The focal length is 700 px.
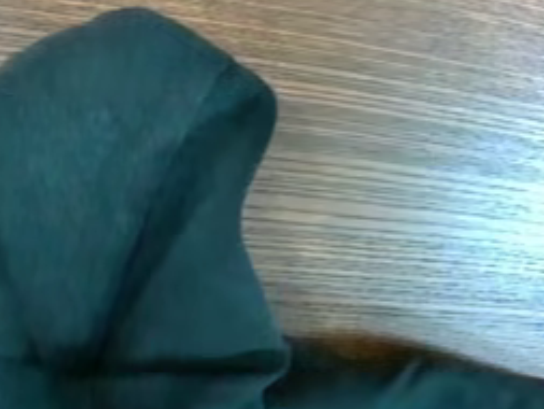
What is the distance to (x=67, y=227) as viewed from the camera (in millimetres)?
172

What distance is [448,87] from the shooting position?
0.22 metres

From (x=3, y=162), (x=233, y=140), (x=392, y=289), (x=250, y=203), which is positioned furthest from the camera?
(x=392, y=289)

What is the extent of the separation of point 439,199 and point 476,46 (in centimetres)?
4.7

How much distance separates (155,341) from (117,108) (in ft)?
0.21

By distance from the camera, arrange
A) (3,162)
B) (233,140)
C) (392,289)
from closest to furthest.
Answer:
1. (3,162)
2. (233,140)
3. (392,289)

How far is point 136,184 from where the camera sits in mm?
175

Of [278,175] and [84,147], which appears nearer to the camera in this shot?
[84,147]

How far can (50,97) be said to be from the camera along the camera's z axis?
0.17 m

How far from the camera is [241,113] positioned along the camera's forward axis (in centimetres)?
18.9

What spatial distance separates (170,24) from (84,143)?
41 millimetres

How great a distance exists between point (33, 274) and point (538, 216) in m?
0.17

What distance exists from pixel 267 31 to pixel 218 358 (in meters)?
0.09

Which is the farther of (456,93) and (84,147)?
(456,93)

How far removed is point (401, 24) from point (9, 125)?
0.12 m

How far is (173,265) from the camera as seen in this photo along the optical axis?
0.19 meters

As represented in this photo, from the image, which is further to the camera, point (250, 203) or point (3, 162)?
point (250, 203)

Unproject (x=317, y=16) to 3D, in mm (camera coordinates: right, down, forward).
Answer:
(12, -53, 204)

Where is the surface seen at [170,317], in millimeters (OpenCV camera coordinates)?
(-28, 31, 190)

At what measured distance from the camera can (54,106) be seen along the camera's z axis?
16.8cm

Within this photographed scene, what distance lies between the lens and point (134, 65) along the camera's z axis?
175mm

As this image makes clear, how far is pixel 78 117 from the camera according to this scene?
16.9 cm

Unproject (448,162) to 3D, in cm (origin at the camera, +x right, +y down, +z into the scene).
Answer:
(5.3, -1.3, 22.9)
